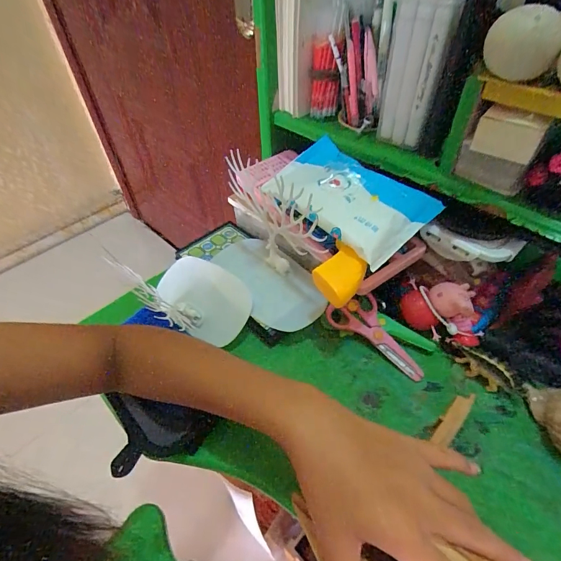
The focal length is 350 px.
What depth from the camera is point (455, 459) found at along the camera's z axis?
244 millimetres

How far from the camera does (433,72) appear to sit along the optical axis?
13.58 inches

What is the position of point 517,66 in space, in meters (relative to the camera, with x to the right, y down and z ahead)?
(0.186, -0.168, 0.275)

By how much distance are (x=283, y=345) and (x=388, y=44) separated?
13.66 inches

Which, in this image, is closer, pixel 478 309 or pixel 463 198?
pixel 463 198

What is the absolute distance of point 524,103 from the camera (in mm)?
284

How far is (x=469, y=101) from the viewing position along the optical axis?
0.316 metres

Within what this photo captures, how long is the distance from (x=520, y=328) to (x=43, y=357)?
462 mm

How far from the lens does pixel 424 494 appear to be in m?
0.220

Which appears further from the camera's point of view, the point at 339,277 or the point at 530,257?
the point at 530,257

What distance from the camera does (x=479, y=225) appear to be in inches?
13.66

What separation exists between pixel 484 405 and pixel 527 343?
85 mm

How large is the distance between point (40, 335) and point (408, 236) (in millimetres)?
337

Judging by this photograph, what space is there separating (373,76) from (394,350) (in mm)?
312

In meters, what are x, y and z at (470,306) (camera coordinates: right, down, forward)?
(0.199, 0.028, 0.370)

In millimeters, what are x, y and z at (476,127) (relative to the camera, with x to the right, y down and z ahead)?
(177, -138, 316)

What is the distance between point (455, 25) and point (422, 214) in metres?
0.168

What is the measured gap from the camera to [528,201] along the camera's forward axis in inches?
12.84

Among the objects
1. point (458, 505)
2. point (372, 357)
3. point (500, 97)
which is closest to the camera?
point (458, 505)

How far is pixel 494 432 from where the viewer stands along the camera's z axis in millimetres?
339

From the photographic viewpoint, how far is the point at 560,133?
28.7 centimetres

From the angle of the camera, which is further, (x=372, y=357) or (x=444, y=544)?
(x=372, y=357)

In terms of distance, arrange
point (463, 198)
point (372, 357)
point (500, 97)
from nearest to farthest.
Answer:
1. point (500, 97)
2. point (463, 198)
3. point (372, 357)
